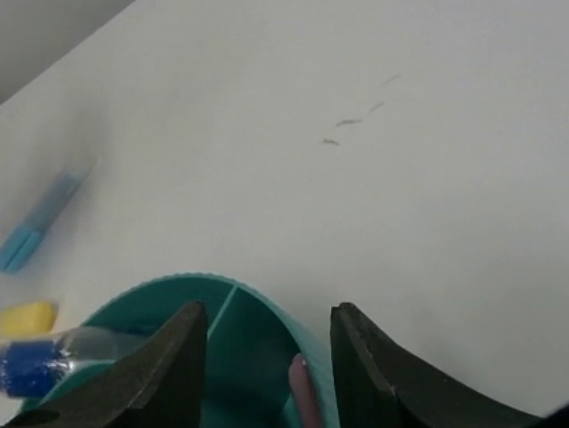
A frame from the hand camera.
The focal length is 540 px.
Operator: Estimate depth: point <352, 267>. [millimeters] Reply in plain English.
Robot: I'd estimate 294 mm.
Operator: Estimate depth: point <524, 7>. [millimeters] Reply in plain English.
Robot: I'd estimate 331 mm.
Operator: Estimate depth: point <565, 262>. [millimeters] Reply in plain English.
Robot: I'd estimate 241 mm.
Operator: Estimate depth: point <6, 190>. [millimeters] Reply in plain English.
Robot: I'd estimate 531 mm.
Operator: Estimate depth: point <452, 128>. [millimeters] Reply in plain English.
Robot: I'd estimate 310 mm.
Operator: Estimate depth: point <551, 208>. [millimeters] Reply in plain English.
Robot: I'd estimate 258 mm.
Operator: 100 mm — is point <532, 354> closer than that to the camera?
Robot: no
